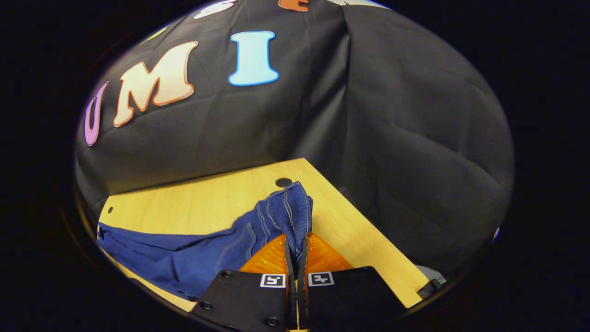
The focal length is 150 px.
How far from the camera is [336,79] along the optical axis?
47.1 centimetres

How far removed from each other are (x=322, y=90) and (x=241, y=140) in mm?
374

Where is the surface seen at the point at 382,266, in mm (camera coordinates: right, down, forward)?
(181, 227, 201)

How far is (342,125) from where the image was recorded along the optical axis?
58.3 cm

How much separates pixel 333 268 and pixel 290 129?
1.741 feet

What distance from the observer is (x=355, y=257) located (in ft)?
0.765

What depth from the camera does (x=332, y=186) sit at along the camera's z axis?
459 millimetres

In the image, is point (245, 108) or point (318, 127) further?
point (318, 127)

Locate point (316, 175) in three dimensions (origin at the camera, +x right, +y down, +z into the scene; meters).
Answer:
(0.075, 0.024, 0.512)

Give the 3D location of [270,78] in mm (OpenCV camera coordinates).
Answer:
(-83, -347, 403)

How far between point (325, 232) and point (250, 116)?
1.476 ft

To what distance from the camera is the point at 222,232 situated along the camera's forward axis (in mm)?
267

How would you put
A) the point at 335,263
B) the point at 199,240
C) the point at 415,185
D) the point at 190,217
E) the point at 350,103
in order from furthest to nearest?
the point at 350,103, the point at 415,185, the point at 190,217, the point at 199,240, the point at 335,263

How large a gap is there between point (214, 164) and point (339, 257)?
1.707 feet

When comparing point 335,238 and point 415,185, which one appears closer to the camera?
point 335,238

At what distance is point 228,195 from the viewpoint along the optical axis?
40.6cm

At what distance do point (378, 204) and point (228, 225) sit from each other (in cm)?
57.0

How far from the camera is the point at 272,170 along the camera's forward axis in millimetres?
545

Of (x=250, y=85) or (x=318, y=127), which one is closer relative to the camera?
(x=250, y=85)

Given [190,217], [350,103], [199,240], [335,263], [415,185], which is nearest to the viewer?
[335,263]

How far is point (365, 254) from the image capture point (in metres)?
0.237

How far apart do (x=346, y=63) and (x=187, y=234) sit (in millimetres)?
852

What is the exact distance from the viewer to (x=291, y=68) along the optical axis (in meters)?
0.404
